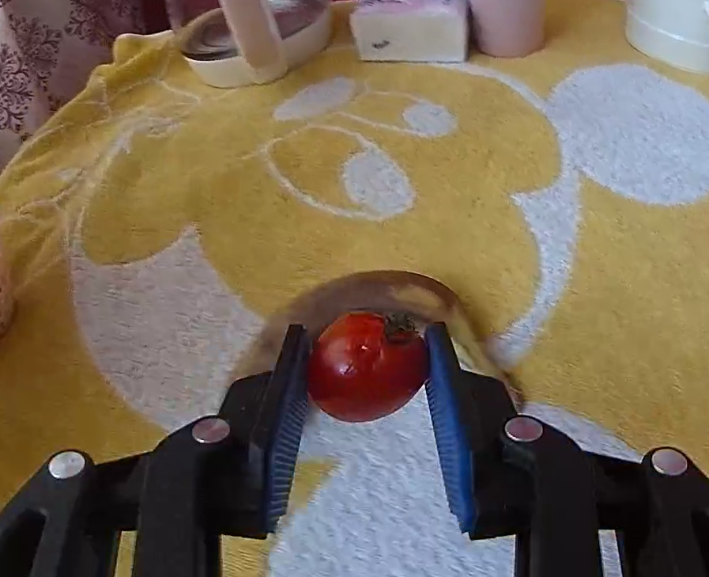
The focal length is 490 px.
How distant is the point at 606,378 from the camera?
0.18m

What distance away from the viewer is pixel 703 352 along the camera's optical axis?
0.18 meters

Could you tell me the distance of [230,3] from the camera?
28.8cm

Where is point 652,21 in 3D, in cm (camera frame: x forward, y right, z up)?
(30.7, 25.3, 21.4)

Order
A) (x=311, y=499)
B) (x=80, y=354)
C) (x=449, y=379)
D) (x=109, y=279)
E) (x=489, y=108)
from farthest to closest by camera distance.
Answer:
(x=489, y=108) > (x=109, y=279) > (x=80, y=354) > (x=311, y=499) > (x=449, y=379)

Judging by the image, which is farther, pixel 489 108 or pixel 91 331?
pixel 489 108

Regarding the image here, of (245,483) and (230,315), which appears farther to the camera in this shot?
(230,315)

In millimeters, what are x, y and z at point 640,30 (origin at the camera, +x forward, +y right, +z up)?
(324, 250, 213)

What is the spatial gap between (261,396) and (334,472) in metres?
0.10

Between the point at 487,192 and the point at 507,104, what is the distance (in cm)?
8.6

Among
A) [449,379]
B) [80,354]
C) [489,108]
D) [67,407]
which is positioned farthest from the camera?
[489,108]

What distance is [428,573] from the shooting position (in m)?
0.15

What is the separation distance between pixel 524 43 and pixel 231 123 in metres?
0.25

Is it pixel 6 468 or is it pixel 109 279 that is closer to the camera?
pixel 6 468

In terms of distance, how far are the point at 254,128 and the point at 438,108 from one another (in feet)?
0.43

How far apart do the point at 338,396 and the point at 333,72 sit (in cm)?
33.3

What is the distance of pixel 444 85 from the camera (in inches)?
13.07

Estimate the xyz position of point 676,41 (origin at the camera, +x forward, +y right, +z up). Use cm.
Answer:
(29.6, 26.7, 19.1)

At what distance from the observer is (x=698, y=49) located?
287 mm

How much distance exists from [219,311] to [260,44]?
0.20 metres

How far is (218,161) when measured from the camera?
1.029 feet

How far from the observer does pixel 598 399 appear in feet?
0.59

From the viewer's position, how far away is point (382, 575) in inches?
6.12
